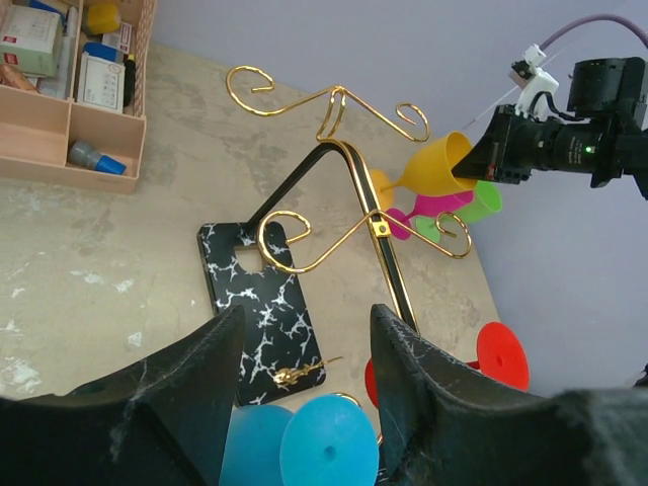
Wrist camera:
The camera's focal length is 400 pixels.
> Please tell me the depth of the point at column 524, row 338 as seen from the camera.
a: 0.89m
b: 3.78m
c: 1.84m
a
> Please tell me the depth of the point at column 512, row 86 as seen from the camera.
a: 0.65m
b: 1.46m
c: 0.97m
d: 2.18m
c
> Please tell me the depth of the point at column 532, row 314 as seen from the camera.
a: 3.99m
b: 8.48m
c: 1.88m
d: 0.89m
d
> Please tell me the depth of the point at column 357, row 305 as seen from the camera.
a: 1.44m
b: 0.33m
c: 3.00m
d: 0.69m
d
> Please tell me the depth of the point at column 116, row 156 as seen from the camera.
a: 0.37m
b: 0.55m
b
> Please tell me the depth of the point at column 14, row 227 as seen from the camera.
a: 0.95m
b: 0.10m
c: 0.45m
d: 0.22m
c
